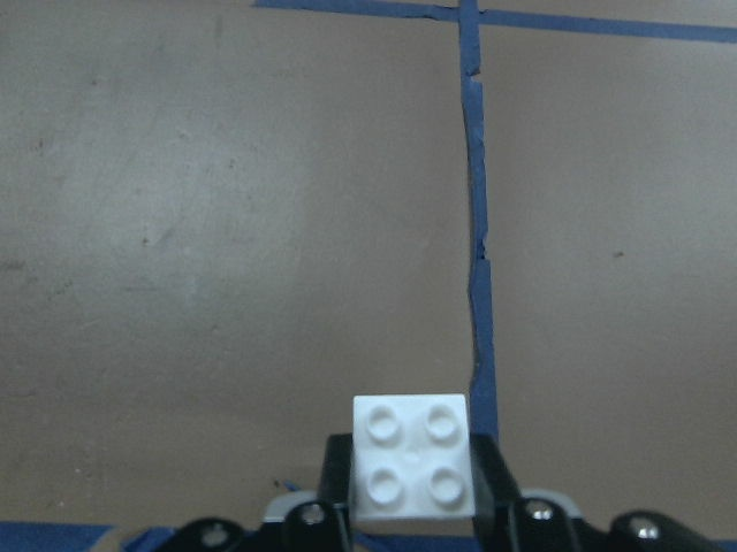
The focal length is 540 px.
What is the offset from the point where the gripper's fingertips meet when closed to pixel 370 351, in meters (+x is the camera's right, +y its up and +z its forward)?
(-0.012, 0.029, 0.040)

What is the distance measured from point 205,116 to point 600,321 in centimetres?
18.6

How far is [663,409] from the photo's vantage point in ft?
0.653

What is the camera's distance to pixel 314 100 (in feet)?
0.792

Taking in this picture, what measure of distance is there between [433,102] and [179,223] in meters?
0.124

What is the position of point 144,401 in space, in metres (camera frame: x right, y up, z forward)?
(-0.080, -0.044, 0.189)

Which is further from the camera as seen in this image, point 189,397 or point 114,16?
point 114,16

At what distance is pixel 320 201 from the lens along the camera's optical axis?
0.222 metres

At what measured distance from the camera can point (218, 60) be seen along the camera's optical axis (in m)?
0.247

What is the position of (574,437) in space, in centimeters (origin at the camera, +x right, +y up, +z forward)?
(7.3, -5.8, 19.3)

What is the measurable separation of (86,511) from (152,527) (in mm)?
22

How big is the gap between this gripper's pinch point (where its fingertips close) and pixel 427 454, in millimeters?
16

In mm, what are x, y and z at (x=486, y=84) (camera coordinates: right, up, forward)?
(54, 90, 251)

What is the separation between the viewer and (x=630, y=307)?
0.700 feet

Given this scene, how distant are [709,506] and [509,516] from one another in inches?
4.68

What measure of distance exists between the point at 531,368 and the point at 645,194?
97 mm

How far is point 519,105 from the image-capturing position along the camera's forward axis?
247 mm

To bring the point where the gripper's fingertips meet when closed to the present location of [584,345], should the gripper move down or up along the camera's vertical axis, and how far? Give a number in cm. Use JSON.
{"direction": "up", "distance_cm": 3.1}

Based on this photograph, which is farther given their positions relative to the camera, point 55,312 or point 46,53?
point 46,53

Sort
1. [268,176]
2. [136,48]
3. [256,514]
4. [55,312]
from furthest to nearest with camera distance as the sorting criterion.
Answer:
[136,48] > [268,176] > [55,312] > [256,514]

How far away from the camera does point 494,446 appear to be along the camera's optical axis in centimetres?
14.8

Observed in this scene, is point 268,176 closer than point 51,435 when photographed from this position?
No

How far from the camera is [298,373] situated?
0.196m

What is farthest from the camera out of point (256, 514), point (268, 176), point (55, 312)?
point (268, 176)

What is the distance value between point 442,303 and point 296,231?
65 millimetres

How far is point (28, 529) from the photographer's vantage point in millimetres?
172

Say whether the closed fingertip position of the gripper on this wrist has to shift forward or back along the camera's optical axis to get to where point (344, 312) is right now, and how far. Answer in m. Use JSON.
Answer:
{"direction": "forward", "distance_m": 0.045}
